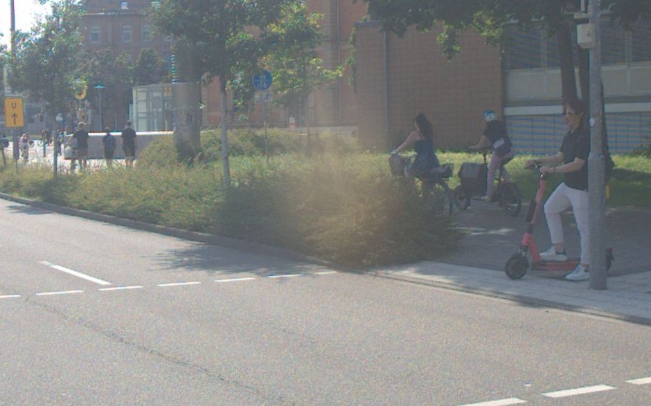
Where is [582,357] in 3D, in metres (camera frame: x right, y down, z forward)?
(1.83, 1.05, 8.35)

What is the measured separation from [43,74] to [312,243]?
15.2 m

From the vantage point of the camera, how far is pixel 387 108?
1618 inches

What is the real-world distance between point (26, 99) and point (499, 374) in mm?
29083

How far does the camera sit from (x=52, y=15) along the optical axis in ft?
95.6

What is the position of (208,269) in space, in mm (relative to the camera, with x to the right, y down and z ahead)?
(-1445, 779, 13772)

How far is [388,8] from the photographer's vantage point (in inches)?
968

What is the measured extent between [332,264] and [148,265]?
7.75 ft

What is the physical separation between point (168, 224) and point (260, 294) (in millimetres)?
7862

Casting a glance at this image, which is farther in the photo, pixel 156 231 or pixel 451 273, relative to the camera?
pixel 156 231

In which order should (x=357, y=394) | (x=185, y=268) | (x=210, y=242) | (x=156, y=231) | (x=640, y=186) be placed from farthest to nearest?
(x=640, y=186) → (x=156, y=231) → (x=210, y=242) → (x=185, y=268) → (x=357, y=394)

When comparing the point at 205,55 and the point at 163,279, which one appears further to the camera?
the point at 205,55

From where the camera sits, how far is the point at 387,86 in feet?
134

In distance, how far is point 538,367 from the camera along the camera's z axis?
7.98 metres

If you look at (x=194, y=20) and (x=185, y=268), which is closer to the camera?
(x=185, y=268)

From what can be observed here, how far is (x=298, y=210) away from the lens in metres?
14.9

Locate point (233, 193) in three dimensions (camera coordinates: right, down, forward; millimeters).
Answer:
(-1406, -135, 16992)

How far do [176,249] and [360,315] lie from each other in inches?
258

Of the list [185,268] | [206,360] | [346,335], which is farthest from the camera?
[185,268]

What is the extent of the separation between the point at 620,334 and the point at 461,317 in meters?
1.36

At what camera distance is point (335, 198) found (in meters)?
15.2

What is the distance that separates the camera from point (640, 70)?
34.9 metres

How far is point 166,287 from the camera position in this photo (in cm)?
1207
